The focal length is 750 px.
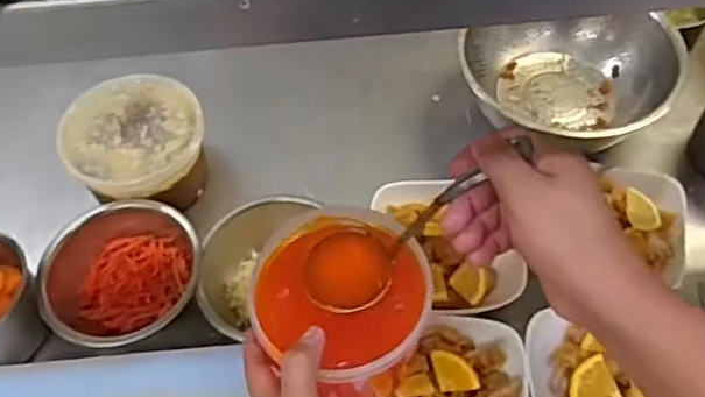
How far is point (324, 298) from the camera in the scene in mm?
508

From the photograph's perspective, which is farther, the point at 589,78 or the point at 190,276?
the point at 589,78

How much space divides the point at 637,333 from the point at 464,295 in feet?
1.076

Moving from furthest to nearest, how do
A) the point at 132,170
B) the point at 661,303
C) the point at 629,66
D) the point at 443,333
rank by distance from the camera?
the point at 629,66 > the point at 132,170 > the point at 443,333 > the point at 661,303

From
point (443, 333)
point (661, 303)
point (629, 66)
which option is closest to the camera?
point (661, 303)

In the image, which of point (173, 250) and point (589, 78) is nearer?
point (173, 250)

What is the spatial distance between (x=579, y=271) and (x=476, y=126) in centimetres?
49.1

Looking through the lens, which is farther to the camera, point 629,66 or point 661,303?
point 629,66

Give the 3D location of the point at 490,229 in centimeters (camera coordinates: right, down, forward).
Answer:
(8.7, 2.0, 47.3)

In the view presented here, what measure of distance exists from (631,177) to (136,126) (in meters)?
0.519

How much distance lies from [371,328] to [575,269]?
16.7 centimetres

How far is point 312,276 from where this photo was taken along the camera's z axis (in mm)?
514

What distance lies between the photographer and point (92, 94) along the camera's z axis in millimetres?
799

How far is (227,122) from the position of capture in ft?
2.952

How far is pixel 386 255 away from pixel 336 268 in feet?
0.118

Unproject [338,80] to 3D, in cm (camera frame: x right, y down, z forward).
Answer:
(-1.7, -14.6, 92.3)

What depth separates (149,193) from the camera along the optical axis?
2.494 ft

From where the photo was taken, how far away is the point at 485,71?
840 millimetres

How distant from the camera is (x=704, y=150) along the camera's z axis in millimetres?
829

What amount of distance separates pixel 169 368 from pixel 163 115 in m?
0.260

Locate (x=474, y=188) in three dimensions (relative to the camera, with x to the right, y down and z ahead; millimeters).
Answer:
(77, -7, 469)

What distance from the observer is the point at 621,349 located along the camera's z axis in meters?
0.396

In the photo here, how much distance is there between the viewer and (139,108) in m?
0.789
